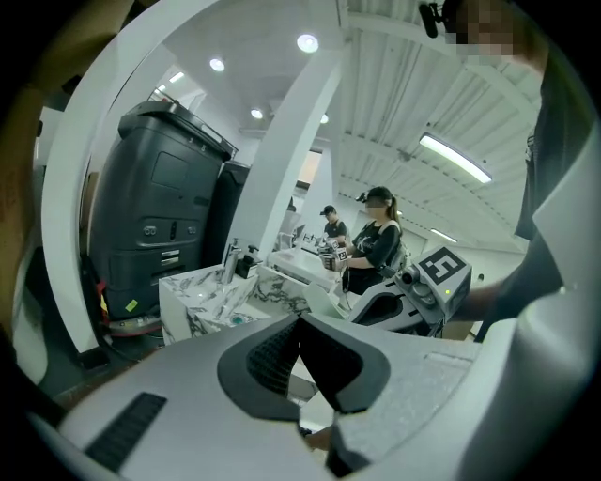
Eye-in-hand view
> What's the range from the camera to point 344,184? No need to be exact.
Roughly 4.42 m from the viewpoint.
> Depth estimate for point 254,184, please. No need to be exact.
Estimated at 0.79 m.
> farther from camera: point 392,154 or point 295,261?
That's point 392,154.
